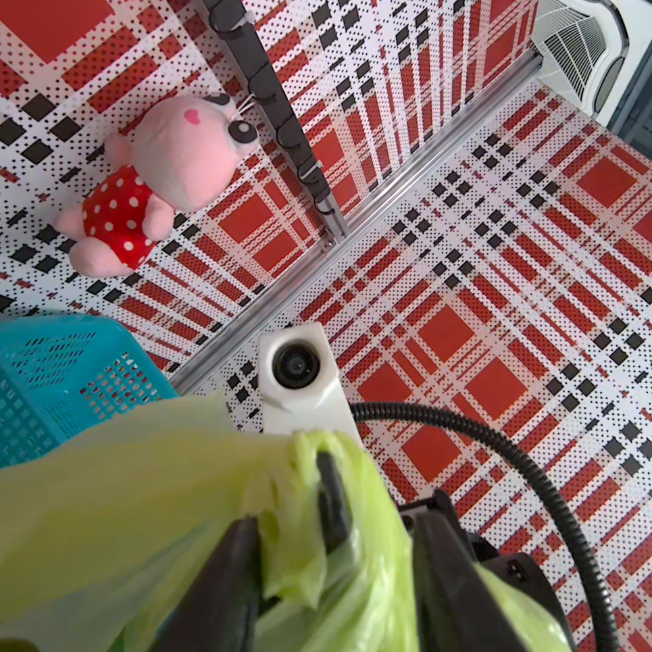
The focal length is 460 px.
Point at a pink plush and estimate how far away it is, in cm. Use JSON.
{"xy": [176, 165], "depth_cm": 40.4}
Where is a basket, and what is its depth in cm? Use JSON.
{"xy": [67, 371], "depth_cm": 60.6}
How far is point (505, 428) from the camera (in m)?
0.712
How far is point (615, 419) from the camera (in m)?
0.677
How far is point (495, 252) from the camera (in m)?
0.797
